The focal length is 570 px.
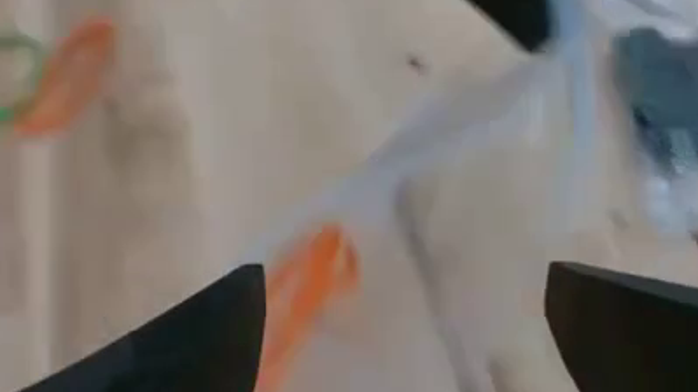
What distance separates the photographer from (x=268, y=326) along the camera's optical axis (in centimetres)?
25.9

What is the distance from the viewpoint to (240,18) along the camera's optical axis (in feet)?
1.087

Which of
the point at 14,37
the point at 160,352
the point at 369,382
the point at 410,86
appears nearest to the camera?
the point at 160,352

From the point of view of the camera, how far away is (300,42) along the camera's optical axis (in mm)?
322

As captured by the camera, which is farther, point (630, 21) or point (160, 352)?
point (630, 21)

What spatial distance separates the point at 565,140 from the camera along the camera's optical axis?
0.956 feet

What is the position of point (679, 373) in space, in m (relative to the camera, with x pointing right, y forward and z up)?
(0.040, 0.068, -0.021)

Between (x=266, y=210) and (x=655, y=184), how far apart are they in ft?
0.635

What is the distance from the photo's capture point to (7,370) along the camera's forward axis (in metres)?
0.256

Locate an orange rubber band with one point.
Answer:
[307, 289]

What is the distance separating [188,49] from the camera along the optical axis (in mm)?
323

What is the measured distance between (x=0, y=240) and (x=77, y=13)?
0.472 feet

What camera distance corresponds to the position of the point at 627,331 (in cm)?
7.8

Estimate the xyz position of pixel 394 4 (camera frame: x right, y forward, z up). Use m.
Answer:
(0.027, 0.332, 0.113)

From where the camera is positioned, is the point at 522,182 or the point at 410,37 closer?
the point at 522,182

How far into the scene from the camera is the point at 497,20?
5.25 inches

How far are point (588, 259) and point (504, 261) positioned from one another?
0.040 metres

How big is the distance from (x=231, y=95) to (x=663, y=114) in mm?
223
